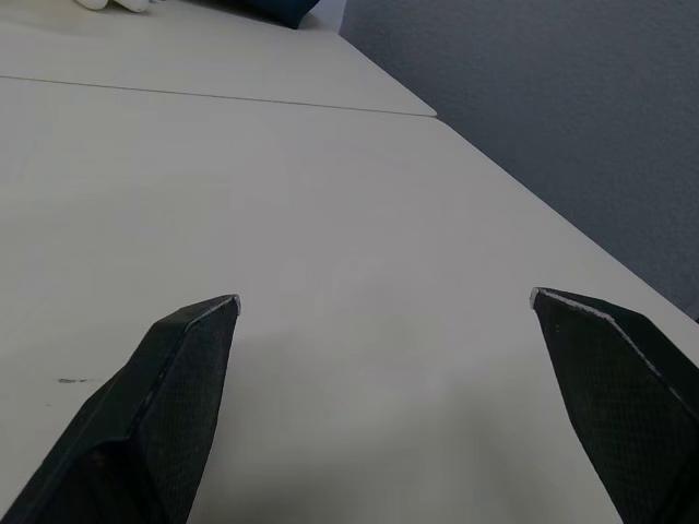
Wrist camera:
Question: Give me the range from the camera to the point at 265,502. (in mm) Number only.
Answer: 88

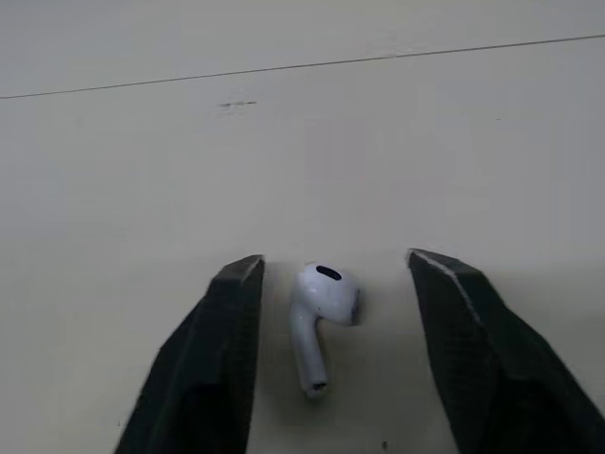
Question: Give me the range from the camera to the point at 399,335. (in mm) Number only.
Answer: 93

